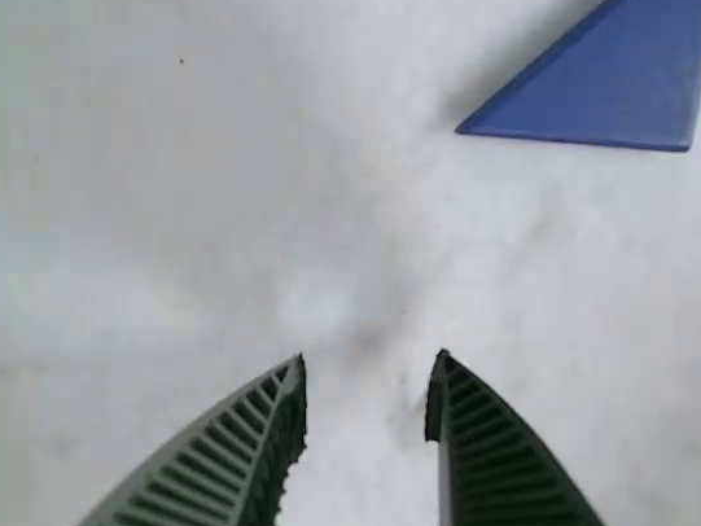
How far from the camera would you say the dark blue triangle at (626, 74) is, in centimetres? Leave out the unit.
11.6
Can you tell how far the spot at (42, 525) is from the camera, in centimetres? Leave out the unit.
14.0
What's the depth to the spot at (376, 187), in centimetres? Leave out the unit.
12.6
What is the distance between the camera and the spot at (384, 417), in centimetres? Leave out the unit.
13.9
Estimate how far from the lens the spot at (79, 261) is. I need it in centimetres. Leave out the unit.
12.6
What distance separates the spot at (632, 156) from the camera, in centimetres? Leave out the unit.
12.8
